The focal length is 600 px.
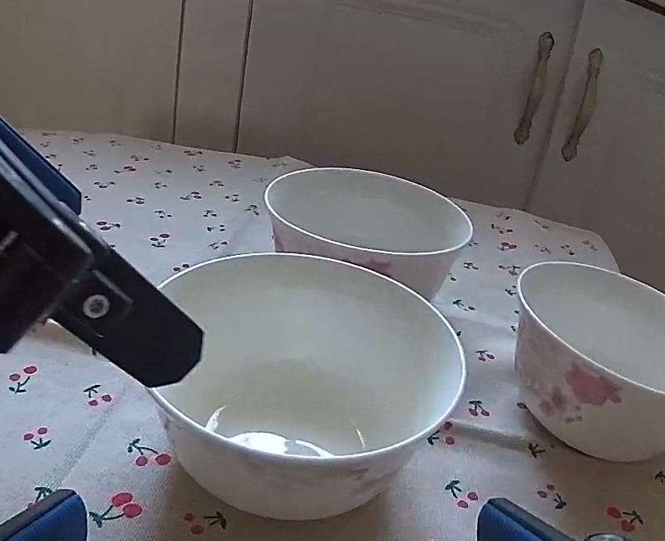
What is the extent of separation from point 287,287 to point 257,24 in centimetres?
55.3

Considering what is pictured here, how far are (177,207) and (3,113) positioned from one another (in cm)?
57.2

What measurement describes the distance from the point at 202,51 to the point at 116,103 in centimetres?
14.3

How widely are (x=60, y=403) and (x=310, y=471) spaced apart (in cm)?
12.5

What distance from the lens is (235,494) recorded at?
0.568 ft

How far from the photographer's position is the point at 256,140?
0.77 metres

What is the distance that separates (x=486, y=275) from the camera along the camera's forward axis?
0.39 metres

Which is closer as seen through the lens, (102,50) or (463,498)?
(463,498)

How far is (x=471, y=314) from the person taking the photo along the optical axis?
34.4 cm

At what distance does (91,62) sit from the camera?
74.5cm

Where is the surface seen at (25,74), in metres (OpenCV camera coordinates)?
(-0.426, -0.295, 0.761)

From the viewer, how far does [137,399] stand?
23.6 cm

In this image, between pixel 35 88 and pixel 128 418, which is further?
pixel 35 88

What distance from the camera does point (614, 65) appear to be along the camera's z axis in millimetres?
644

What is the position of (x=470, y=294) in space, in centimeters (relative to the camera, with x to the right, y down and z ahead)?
(8.4, 1.3, 36.6)

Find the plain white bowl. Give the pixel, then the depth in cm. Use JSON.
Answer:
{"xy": [305, 387], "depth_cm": 24.7}

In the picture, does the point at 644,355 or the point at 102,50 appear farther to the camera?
the point at 102,50

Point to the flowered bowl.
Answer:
(623, 363)

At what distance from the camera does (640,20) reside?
0.61 m
